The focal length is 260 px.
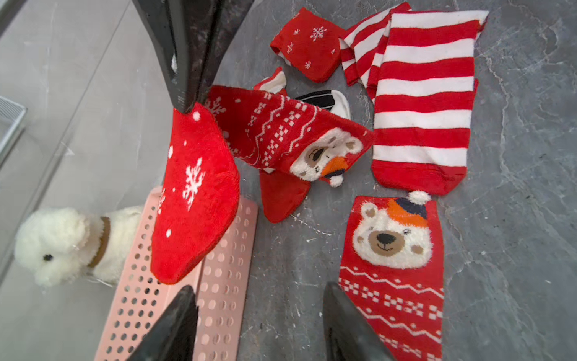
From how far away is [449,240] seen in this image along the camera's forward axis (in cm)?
21.9

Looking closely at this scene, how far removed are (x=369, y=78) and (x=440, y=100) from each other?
75 mm

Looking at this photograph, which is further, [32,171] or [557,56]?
[32,171]

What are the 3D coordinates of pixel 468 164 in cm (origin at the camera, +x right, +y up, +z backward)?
(14.3, 1.3, -22.6)

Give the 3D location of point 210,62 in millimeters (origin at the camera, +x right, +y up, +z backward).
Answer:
(-36, 51, -112)

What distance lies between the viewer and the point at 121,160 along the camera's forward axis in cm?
57.8

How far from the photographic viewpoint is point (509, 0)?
24.3cm

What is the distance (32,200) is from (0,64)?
25.9 centimetres

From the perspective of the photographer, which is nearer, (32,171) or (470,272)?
(470,272)

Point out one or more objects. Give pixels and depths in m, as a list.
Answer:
- matching bear sock [392,274]: 0.229 m
- hanging bear sock [198,206]: 0.117 m
- tabletop [527,215]: 0.195 m

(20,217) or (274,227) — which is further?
(20,217)

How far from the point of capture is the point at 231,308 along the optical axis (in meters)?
0.304

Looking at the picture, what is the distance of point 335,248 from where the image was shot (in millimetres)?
274

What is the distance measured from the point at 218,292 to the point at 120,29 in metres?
0.674

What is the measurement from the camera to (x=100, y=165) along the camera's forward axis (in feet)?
1.784

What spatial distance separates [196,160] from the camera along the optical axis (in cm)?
12.0

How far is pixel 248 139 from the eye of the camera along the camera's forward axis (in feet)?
0.630

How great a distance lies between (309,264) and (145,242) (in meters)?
0.290
